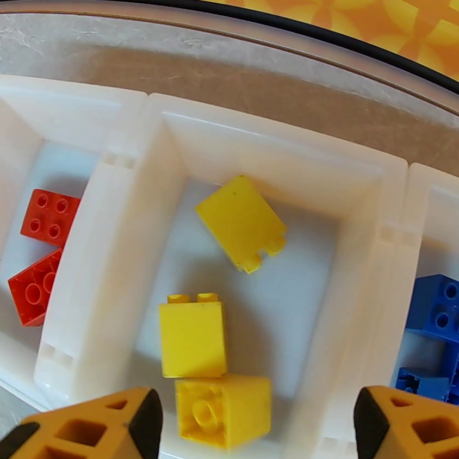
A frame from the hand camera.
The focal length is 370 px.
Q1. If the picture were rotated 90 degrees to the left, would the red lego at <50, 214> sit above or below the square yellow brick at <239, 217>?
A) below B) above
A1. A

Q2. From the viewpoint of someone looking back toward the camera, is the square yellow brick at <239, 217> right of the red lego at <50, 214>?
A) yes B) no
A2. B

